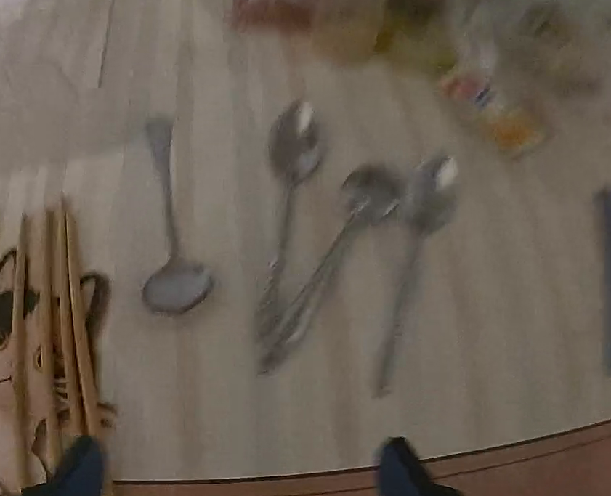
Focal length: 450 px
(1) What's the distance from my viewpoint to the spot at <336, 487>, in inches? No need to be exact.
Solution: Approximately 8 in.
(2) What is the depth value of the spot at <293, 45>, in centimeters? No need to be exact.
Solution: It's 34 cm away.
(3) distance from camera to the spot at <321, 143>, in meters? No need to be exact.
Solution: The camera is 0.30 m from the spot at <321, 143>.
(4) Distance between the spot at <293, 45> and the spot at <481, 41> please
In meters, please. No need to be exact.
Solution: I'd say 0.16 m.
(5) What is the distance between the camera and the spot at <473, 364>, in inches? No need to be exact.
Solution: About 10 in from the camera.
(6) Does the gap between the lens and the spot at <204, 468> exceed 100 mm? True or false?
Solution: True.
